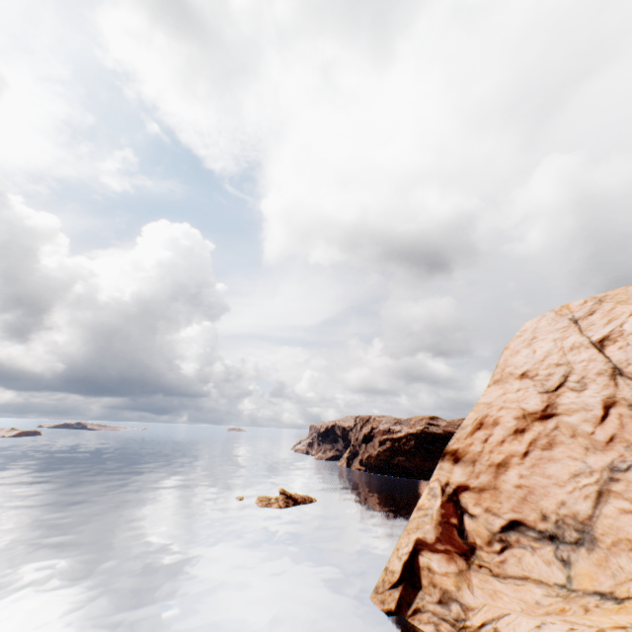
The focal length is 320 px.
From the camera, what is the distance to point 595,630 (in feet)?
53.1

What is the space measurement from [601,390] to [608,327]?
274 inches

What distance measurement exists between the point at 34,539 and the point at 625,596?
2021 inches

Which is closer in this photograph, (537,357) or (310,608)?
(310,608)

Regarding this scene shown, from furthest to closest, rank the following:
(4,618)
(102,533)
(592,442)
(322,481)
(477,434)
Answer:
(322,481) > (102,533) > (477,434) > (592,442) > (4,618)

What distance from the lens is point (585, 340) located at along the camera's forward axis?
31.5 m

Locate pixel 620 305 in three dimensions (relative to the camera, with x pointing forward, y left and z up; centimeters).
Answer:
(3112, -3001, 102)

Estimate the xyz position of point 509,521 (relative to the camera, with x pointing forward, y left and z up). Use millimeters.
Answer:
(27781, -16973, -18101)

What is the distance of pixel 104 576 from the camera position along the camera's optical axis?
1061 inches

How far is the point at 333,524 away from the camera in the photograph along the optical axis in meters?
42.8

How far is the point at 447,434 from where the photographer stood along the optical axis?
7394 cm

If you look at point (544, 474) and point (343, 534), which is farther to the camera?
point (343, 534)

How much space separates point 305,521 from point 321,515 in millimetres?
3802

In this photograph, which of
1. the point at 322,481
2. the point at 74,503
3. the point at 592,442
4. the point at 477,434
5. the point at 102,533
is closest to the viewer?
the point at 592,442

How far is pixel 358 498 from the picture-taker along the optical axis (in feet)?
191

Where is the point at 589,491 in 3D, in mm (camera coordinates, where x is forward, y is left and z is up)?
(24125, -20846, -13382)

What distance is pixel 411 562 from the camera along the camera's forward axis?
25500 millimetres

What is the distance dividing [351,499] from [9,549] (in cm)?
4607

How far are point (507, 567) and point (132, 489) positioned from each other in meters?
59.1

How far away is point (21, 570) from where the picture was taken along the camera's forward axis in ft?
89.5

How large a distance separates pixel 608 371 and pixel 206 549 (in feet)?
140

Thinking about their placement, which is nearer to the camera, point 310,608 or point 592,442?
point 310,608

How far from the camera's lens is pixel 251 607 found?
23453 mm
